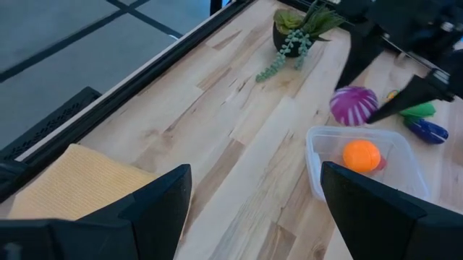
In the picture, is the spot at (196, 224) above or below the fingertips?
below
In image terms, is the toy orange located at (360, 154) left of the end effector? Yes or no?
no
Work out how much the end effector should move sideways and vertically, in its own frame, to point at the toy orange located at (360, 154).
right: 18.8 cm, down: 10.2 cm
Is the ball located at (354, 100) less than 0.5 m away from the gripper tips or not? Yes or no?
yes
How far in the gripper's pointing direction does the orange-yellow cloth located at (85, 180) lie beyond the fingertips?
16.8 cm
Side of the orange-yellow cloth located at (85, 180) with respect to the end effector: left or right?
left
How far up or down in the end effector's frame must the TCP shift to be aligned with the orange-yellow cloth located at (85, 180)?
down: 10.9 cm
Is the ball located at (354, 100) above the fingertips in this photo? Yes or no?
yes
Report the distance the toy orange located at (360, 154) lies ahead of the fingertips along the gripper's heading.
23.6 cm
